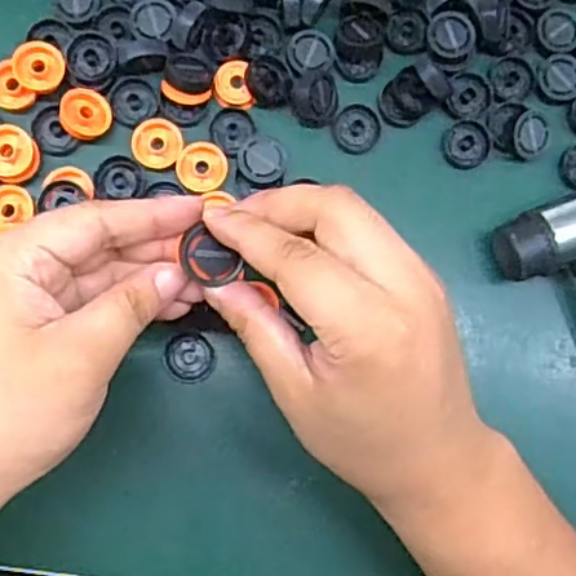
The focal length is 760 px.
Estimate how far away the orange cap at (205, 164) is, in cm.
39.3
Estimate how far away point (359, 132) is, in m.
0.40
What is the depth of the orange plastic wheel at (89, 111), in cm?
39.1
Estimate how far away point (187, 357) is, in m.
0.38
